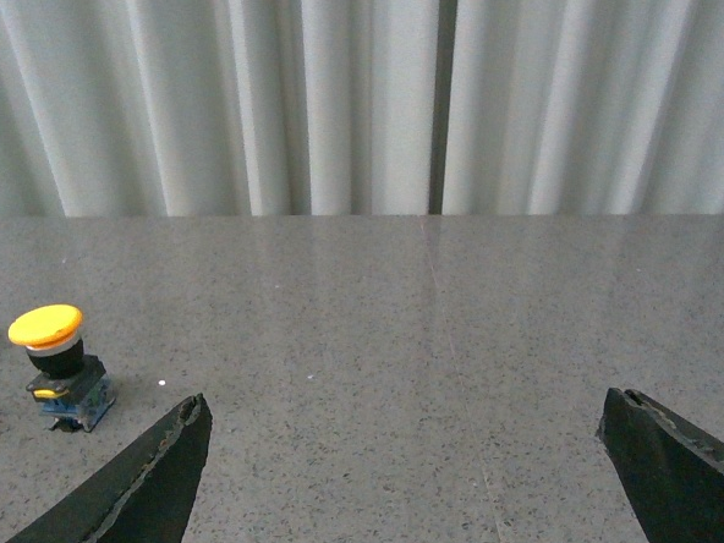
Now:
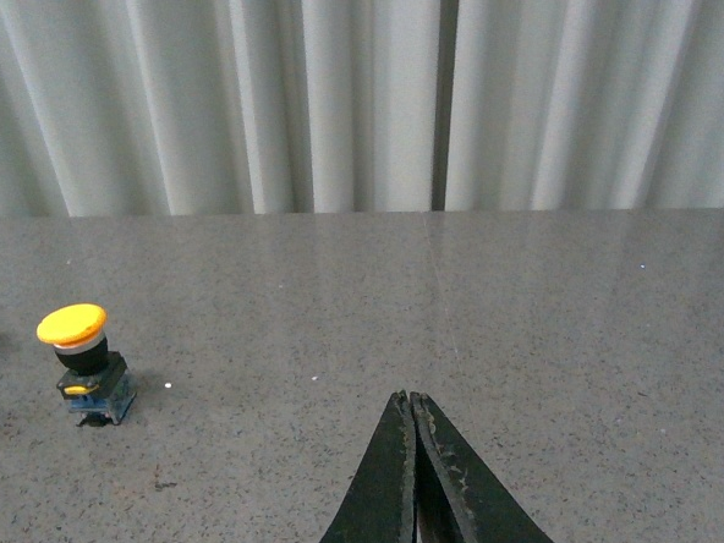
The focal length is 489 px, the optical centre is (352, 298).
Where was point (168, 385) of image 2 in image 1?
[162, 383]
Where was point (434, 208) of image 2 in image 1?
[432, 211]
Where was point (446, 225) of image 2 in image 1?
[444, 228]
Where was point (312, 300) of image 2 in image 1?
[308, 300]
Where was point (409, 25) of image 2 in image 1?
[407, 28]
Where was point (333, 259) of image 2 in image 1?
[330, 260]
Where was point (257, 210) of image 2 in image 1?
[254, 212]
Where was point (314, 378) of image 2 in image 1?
[310, 377]
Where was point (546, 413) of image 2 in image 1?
[543, 413]
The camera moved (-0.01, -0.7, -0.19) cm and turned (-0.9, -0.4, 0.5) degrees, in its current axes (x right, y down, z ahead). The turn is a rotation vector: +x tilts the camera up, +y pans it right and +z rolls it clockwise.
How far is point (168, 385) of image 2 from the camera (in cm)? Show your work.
Match in image 1: (162, 383)
Lens distortion: small
Without the rotation = (162, 383) rotated by (0.9, 0.4, -0.5) degrees = (167, 377)
Parallax in y = 377 - 385 = -8 px, too small to triangulate
Depth ≈ 35.7 cm
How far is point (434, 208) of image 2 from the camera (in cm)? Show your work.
Match in image 1: (432, 211)
Lens distortion: small
Without the rotation = (432, 211) rotated by (0.9, 0.4, -0.5) degrees = (435, 202)
Parallax in y = 202 - 208 = -6 px, too small to triangulate
Depth ≈ 69.2 cm
